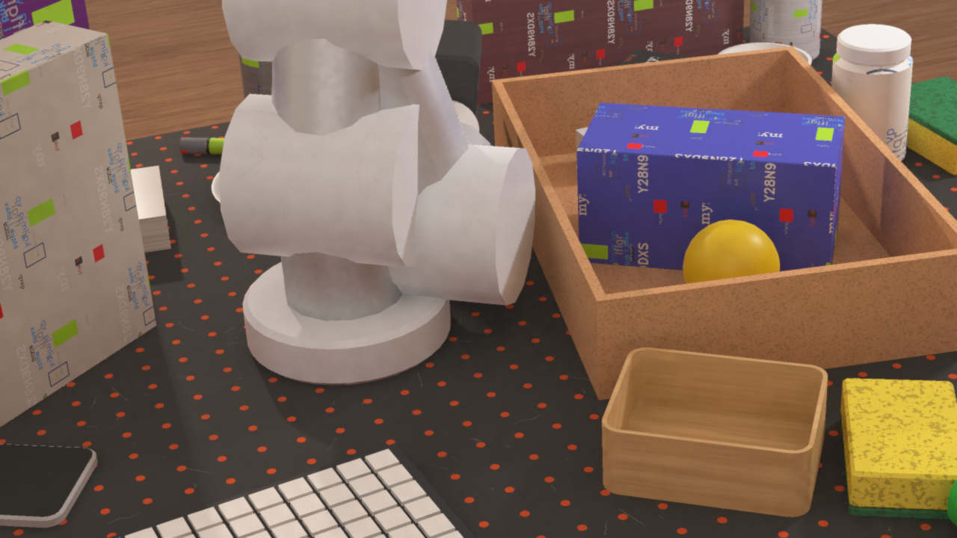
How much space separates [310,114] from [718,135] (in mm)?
316

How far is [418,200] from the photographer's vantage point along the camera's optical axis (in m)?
1.125

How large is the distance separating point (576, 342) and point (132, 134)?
2.026m

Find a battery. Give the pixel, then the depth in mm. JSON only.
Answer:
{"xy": [201, 146], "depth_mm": 1470}

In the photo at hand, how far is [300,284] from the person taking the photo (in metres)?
1.140

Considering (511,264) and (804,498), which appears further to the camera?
(511,264)

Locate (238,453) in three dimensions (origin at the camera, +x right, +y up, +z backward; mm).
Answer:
(-153, -118, -1072)

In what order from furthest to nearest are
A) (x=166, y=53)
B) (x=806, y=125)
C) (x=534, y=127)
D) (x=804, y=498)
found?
(x=166, y=53), (x=534, y=127), (x=806, y=125), (x=804, y=498)

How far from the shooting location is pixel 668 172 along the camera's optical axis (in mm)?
1210

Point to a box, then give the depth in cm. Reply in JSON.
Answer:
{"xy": [706, 181], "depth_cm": 120.6}

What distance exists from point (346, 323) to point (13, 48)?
283 mm

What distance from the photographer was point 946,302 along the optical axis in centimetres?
111.5

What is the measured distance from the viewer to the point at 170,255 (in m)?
1.315

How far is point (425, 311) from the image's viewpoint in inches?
45.22

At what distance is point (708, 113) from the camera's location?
1.264 metres

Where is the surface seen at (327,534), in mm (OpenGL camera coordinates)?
(-87, -153, -966)

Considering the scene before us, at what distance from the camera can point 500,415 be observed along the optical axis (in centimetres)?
109.6

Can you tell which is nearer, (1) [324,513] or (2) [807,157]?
(1) [324,513]

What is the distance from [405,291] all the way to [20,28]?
39.7 centimetres
